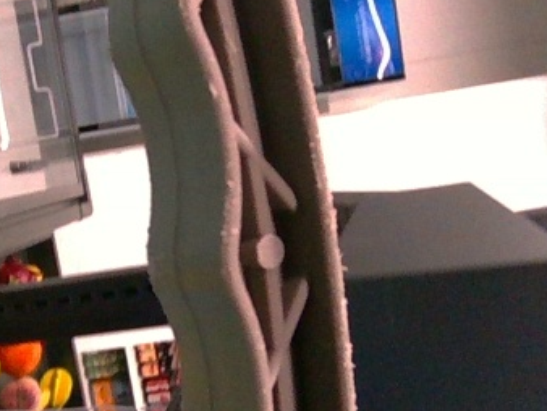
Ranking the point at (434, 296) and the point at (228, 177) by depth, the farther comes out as the point at (434, 296).
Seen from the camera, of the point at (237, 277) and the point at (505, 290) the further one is the point at (505, 290).
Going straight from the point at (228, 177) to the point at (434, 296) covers 22.3 cm.
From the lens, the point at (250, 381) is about 6.2 cm away.
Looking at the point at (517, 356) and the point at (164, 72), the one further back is the point at (517, 356).
